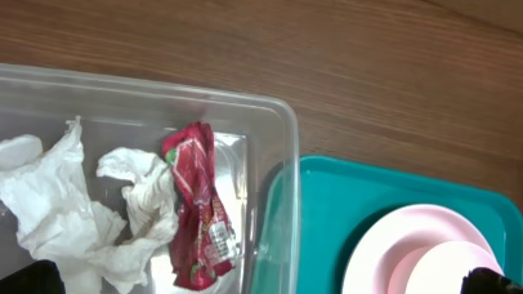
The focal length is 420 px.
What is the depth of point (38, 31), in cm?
37.4
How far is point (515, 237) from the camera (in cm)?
46.8
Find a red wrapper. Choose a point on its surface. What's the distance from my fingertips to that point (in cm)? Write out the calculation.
Where the fingertips would meet: pixel (261, 284), depth ≈ 9.5 cm
Red wrapper: pixel (196, 206), depth ≈ 35.1 cm
Ahead = object depth − fingertip depth = 35.1 − 9.5 = 25.6 cm
Right of the fingertips ≈ -5.7 cm
Down from the fingertips ≈ 2.5 cm
Distance = √(ahead² + right² + down²) = √(25.6² + (-5.7)² + 2.5²) = 26.3 cm
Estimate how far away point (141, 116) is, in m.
0.359
